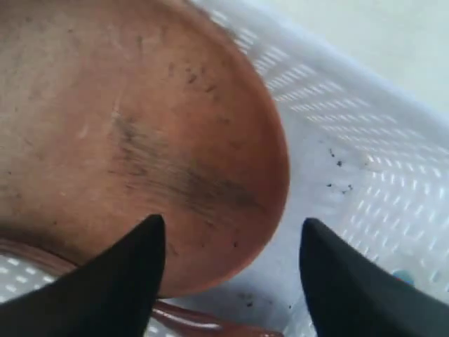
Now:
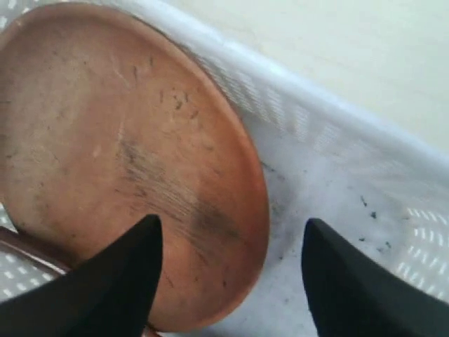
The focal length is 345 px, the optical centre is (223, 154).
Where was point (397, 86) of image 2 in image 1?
out of view
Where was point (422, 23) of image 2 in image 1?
out of view
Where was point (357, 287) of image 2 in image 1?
on the gripper
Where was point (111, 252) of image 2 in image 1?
on the gripper
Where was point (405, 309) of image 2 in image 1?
on the gripper
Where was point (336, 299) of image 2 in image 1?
on the gripper
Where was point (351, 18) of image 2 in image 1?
out of view
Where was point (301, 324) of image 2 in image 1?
hidden
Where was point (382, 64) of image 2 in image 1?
out of view
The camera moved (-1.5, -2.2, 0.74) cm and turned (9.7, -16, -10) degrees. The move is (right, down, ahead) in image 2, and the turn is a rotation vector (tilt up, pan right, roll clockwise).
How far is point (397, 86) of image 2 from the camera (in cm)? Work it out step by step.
In image 1: out of view, so can't triangulate
Depth by eye ≈ 16.1 cm
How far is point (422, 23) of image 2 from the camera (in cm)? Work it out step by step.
In image 1: out of view, so can't triangulate
Depth by eye ≈ 16.0 cm
